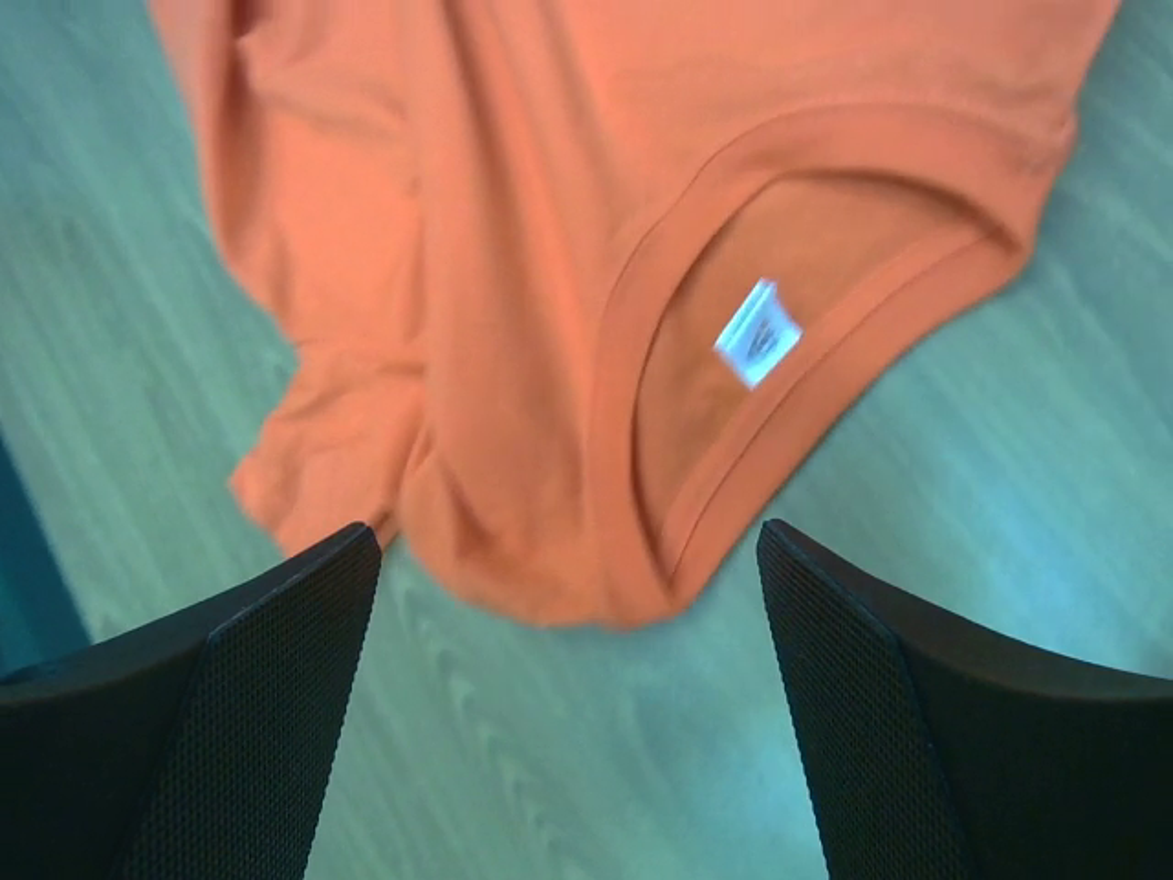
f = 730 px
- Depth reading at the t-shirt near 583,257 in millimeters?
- The depth is 283 mm.
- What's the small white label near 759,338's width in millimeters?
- roughly 26 mm
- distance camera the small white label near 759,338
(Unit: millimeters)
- That's 254 mm.
